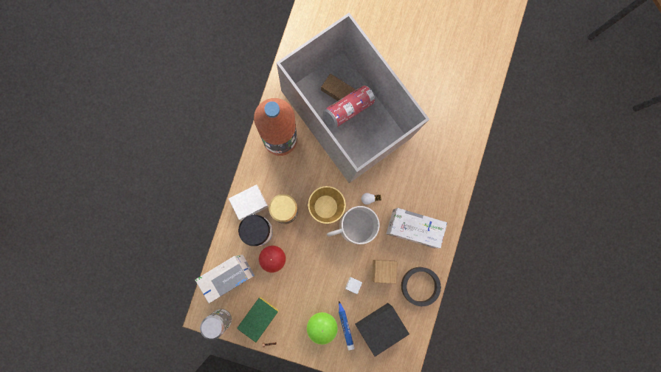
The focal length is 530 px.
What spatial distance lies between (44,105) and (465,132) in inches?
71.42

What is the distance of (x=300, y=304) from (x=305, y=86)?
0.560 metres

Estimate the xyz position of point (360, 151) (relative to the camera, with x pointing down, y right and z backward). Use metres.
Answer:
(-0.089, 0.078, -1.365)

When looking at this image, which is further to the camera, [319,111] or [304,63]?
[319,111]

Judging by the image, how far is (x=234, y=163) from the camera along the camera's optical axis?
2259 millimetres

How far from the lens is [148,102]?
227.2 cm

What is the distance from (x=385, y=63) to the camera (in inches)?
45.99

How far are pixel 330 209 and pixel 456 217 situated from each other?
1.074 feet

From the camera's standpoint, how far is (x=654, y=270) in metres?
2.286

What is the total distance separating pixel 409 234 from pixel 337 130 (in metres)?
0.327

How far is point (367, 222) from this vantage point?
134.5 centimetres

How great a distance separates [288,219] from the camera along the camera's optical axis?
48.04 inches

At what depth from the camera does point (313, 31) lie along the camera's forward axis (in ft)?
4.586

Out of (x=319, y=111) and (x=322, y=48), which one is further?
(x=319, y=111)

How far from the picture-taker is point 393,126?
1.376m

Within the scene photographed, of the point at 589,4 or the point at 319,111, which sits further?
the point at 589,4

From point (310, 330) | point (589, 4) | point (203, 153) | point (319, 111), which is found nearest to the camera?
point (310, 330)

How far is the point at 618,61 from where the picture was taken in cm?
238.2

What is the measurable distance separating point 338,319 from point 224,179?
1.105 m

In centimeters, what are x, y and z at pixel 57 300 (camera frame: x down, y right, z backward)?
(47.0, -112.3, -216.7)

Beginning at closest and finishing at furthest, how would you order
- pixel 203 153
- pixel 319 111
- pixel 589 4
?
1. pixel 319 111
2. pixel 203 153
3. pixel 589 4

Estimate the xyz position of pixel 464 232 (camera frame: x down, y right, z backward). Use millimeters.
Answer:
(202, 578, -2268)

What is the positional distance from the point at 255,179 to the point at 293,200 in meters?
0.169
